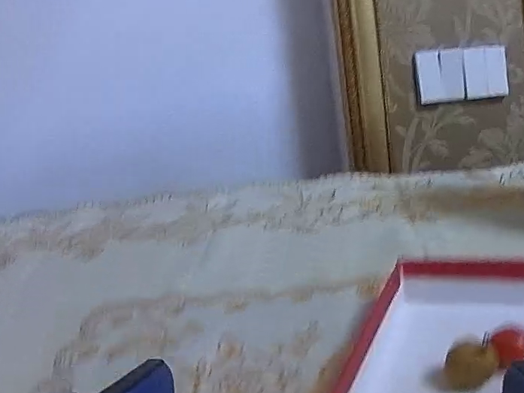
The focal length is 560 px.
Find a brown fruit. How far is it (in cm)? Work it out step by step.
Pixel: (469, 367)
Edges: (470, 340), (470, 389)
Span in pixels = 389 − 340 = 49 px
Real span ≈ 2.8 cm
Depth = focal length × real span / span in pixels = 560 × 2.8 / 49 = 32.0 cm
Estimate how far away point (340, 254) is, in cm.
51.2
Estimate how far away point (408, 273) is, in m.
0.405
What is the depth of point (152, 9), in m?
0.910
